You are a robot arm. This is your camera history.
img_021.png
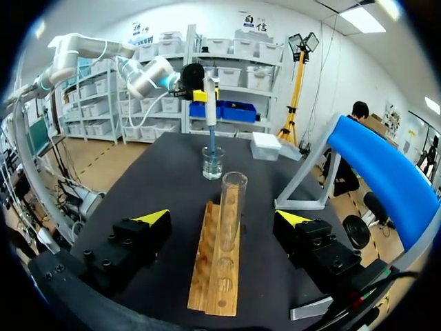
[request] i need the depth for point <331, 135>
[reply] About 0.23 meters.
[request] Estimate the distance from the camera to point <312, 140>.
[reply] About 2.36 meters from the camera.
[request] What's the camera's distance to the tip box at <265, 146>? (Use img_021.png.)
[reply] I'd say 0.53 meters.
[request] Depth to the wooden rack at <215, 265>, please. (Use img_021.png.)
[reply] Somewhere near 0.15 meters.
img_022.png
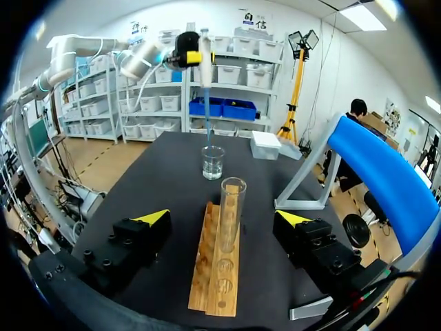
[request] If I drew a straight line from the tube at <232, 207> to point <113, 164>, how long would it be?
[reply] roughly 2.12 meters
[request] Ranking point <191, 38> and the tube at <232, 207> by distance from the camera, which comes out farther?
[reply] I'd go with point <191, 38>.
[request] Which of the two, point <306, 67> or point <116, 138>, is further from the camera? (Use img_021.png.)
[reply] Point <116, 138>.
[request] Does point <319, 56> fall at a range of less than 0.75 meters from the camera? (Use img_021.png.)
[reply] no
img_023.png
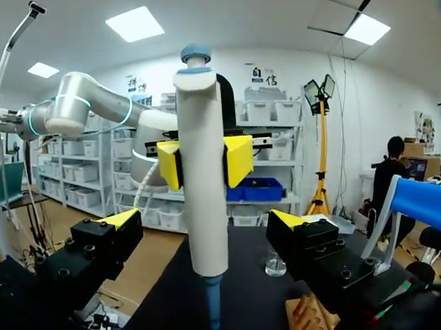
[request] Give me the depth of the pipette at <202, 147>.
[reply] It's 0.08 meters away.
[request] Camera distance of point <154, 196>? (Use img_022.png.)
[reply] The depth is 0.35 meters.
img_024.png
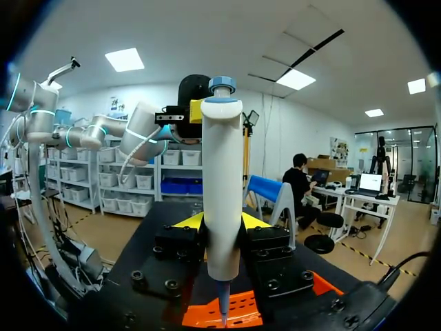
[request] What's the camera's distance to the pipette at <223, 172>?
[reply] Looks like 0.09 meters.
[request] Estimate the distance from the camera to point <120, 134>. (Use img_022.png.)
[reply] 2.17 meters from the camera.
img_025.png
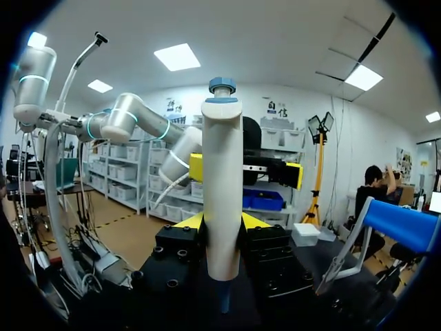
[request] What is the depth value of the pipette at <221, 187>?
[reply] 0.08 meters.
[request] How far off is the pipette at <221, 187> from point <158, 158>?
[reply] I get 2.22 meters.
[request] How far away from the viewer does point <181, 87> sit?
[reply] Point <181, 87> sits about 2.73 meters away.
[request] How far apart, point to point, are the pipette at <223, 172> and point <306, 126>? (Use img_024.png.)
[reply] 3.97 meters
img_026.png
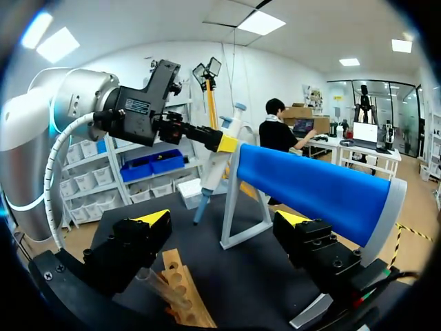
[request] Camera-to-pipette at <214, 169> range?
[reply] About 0.23 meters.
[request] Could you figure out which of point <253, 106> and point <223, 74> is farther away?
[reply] Looks like point <253, 106>.
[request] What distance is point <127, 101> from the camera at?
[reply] I'd say 0.13 meters.
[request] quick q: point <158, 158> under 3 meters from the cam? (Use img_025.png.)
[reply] yes
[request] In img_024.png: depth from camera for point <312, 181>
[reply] Roughly 2.09 meters.
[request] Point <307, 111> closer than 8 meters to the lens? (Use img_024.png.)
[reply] yes
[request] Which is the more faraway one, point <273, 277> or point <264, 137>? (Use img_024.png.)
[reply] Point <264, 137> is the more distant one.
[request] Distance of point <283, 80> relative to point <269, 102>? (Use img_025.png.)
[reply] They're about 0.51 meters apart.
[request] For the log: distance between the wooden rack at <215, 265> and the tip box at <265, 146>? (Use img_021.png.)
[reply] Around 0.45 meters, point to point.
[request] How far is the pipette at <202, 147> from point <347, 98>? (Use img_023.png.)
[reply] It's about 3.04 meters.
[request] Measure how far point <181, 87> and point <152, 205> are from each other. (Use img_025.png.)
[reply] About 2.39 meters.
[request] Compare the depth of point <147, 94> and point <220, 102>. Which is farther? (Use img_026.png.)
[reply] Point <220, 102> is farther.
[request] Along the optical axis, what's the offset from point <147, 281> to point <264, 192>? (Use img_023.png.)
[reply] It's 0.64 meters deeper.
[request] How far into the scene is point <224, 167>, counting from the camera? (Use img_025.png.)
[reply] Roughly 0.08 meters.
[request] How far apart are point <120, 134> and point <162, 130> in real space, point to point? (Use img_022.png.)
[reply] Approximately 1.06 meters.
